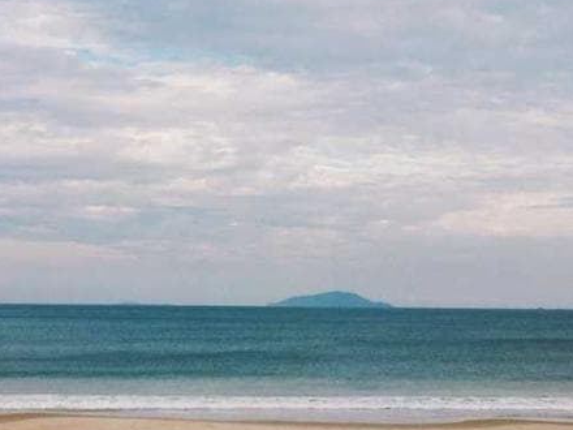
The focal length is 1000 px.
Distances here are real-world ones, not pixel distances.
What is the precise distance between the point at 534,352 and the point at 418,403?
43833mm

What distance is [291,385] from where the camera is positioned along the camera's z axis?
159 ft

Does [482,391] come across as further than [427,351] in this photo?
No

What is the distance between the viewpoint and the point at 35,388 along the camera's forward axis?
144ft

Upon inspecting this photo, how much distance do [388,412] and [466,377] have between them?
2163 cm

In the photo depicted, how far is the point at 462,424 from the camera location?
30.9 m

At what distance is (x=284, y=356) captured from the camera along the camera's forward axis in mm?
71397

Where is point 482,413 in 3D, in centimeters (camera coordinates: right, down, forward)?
(679, 691, 3501)

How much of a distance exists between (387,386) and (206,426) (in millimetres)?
21024

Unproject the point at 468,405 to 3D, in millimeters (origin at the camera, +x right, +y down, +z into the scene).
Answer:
(6865, 7247, 38165)

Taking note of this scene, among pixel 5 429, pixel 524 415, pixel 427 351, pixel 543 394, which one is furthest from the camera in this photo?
pixel 427 351

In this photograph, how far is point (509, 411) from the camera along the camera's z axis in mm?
36355

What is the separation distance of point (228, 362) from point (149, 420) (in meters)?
34.1

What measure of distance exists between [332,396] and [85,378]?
14.7m

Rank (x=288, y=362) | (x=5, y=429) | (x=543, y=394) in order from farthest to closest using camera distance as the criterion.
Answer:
(x=288, y=362) → (x=543, y=394) → (x=5, y=429)

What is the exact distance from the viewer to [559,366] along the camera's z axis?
214ft

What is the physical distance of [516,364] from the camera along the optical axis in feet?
222

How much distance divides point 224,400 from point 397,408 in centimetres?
704

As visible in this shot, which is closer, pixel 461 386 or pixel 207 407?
pixel 207 407

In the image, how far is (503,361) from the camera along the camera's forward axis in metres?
70.3

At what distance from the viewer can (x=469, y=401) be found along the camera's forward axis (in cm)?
3982

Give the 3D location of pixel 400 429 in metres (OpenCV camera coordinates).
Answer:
(3.31, 6.25, 29.15)

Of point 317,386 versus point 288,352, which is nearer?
point 317,386
